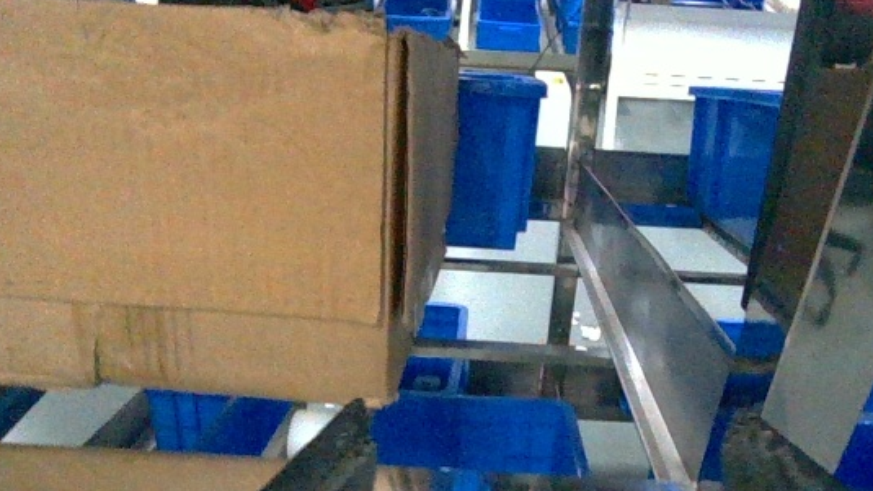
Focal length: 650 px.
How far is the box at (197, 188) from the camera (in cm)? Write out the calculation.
Physical size ~ 18.8 cm
Edge pixels: (185, 388), (209, 8)
Apparent size = sqrt((209 - 185)**2 + (388 - 8)**2) = 381 px
Distance = focal length * physical size / apparent size = 650 * 18.8 / 381 = 32.1 cm
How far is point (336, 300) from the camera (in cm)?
31.9
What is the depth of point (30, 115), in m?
0.293
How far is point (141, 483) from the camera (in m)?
0.293
